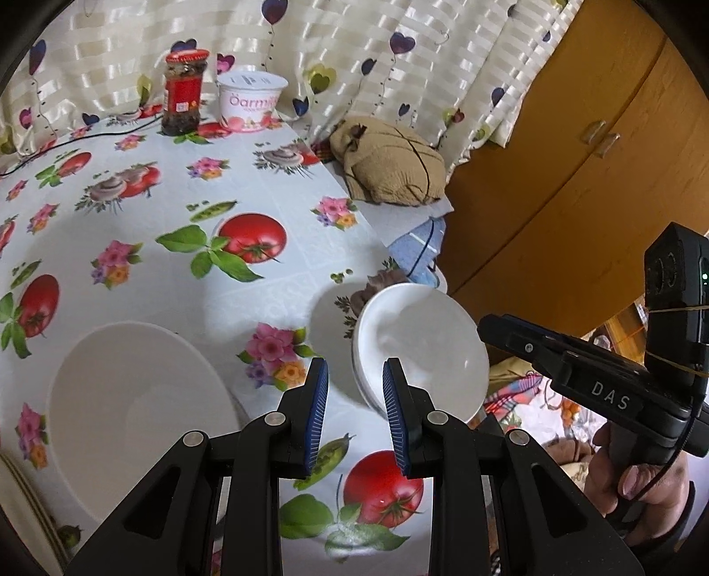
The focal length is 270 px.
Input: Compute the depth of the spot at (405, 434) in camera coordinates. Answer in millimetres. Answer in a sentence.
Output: The photo places the spot at (405, 434) at a depth of 74 mm.
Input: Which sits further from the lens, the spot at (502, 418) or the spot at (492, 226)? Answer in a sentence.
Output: In terms of distance to the camera, between the spot at (492, 226) and the spot at (502, 418) the larger belongs to the spot at (492, 226).
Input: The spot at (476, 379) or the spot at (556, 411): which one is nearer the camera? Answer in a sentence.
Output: Of the spot at (476, 379) and the spot at (556, 411), the camera is closer to the spot at (476, 379).
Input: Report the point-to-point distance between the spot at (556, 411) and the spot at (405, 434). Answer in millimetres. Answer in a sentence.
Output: From the spot at (556, 411) to the spot at (405, 434) it is 962 mm.
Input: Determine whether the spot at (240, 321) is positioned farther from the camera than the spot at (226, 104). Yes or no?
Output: no
